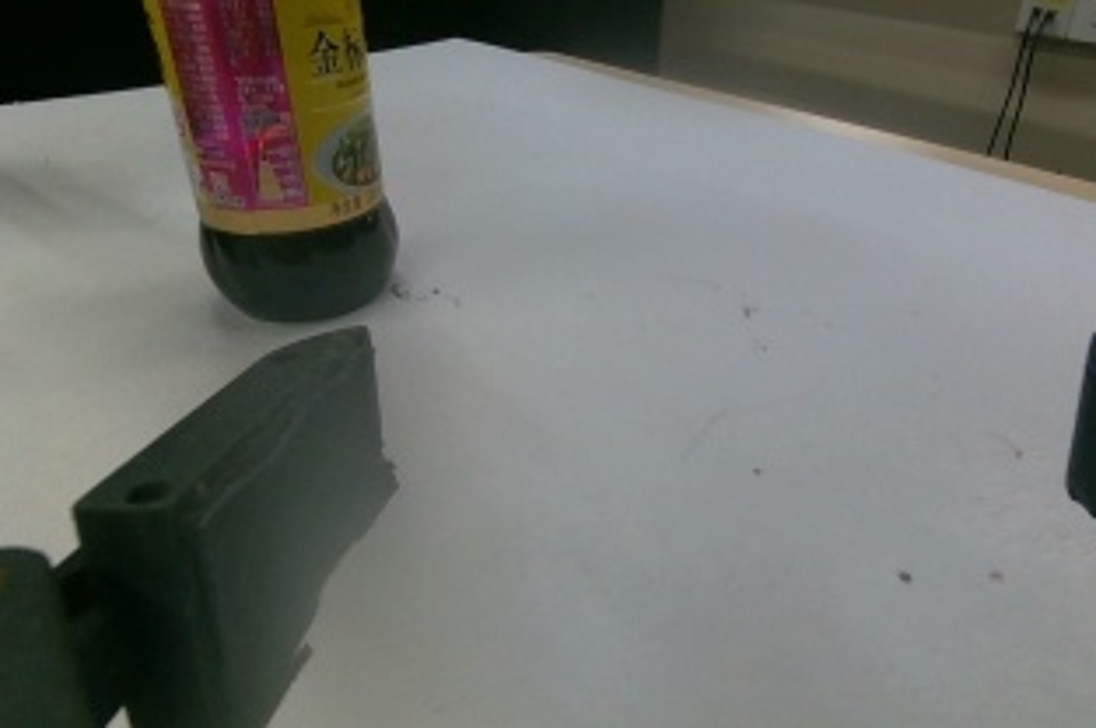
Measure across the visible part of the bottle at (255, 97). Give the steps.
Actual span ≈ 5.7 cm
Endpoints: (175, 117), (366, 72)
Span in pixels = sqrt((366 - 175)^2 + (117 - 72)^2) = 196 px
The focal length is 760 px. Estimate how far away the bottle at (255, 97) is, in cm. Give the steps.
Depth = focal length * actual span / span in pixels = 760 * 5.7 / 196 = 22.1 cm
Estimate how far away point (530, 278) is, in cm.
30.1
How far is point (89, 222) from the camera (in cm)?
32.9
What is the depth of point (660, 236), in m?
0.342
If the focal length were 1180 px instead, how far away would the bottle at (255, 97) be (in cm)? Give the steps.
Depth = focal length * actual span / span in pixels = 1180 * 5.7 / 196 = 34.3 cm
